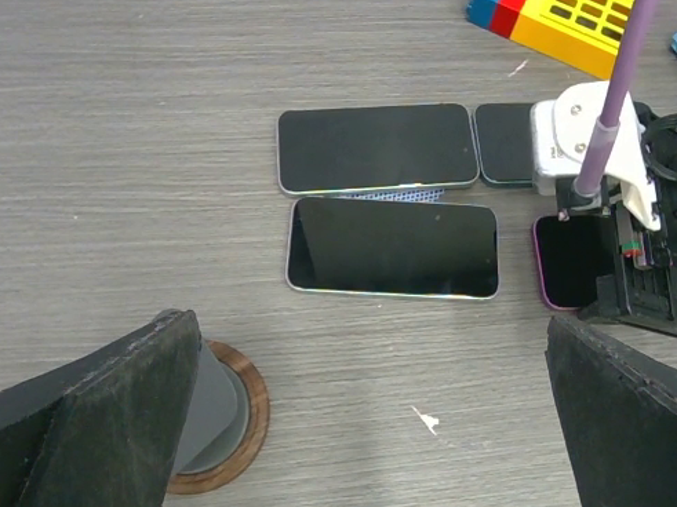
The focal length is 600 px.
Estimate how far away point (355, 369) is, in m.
0.392
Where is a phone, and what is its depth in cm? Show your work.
Pixel: (384, 248)
Endpoints: (288, 242), (496, 254)
Span in pixels = √((496 − 288)² + (254 − 242)²) = 208 px
Real span ≈ 14.5 cm
Distance = focal length × real span ÷ span in pixels = 600 × 14.5 ÷ 208 = 41.8 cm
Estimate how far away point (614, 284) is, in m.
0.306
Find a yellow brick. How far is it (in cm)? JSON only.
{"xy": [574, 11], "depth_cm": 47.3}
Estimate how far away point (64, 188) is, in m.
0.418
